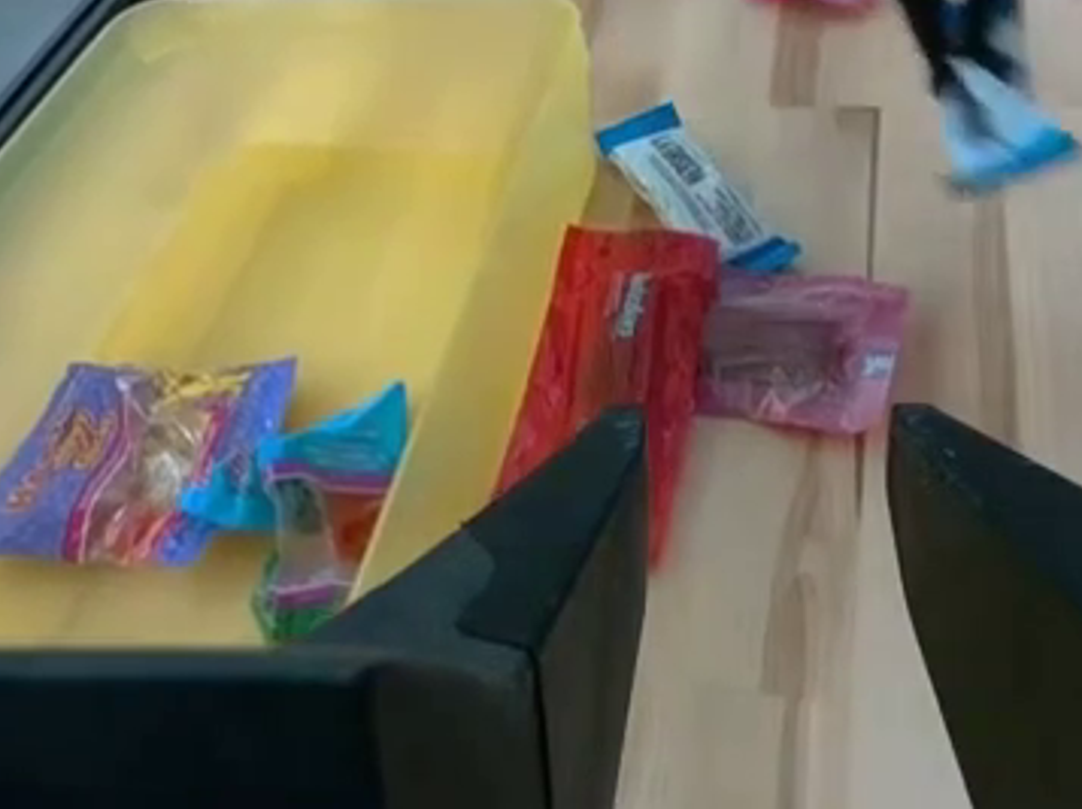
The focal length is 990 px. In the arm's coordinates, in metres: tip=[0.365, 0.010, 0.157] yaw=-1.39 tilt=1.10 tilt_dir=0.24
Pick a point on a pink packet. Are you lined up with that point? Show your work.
Pink packet: pixel (801, 349)
Where the gripper would land, going straight down: below the image
Error right in the image: about 0.009 m
Error up in the image: about 0.124 m
Image right, in the arm's axes = (cos(yaw), sin(yaw)) = (cos(-1.39), sin(-1.39)) = (0.180, -0.984)
Image up, in the arm's axes = (-sin(yaw), cos(yaw)) = (0.984, 0.180)
Move = error right * image right + error up * image up = 0.009 * (0.180, -0.984) + 0.124 * (0.984, 0.180) = (0.124, 0.013) m
New position = tip + move = (0.365, 0.010) + (0.124, 0.013) = (0.489, 0.023) m
Distance to move = sqrt(0.124^2 + 0.013^2) = 0.125 m
Lined up (within 0.02 m)? 0.125 >= 0.02, so no
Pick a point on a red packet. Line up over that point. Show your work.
Red packet: pixel (625, 337)
Where the gripper would land, going straight down: below the image
Error right in the image: about -0.044 m
Error up in the image: about 0.130 m
Image right, in the arm's axes = (cos(yaw), sin(yaw)) = (cos(-1.39), sin(-1.39)) = (0.180, -0.984)
Image up, in the arm's axes = (-sin(yaw), cos(yaw)) = (0.984, 0.180)
Move = error right * image right + error up * image up = -0.044 * (0.180, -0.984) + 0.130 * (0.984, 0.180) = (0.120, 0.067) m
New position = tip + move = (0.365, 0.010) + (0.120, 0.067) = (0.485, 0.077) m
Distance to move = sqrt(0.120^2 + 0.067^2) = 0.137 m
Lined up before the move (within 0.02 m)? 0.137 >= 0.02, so no
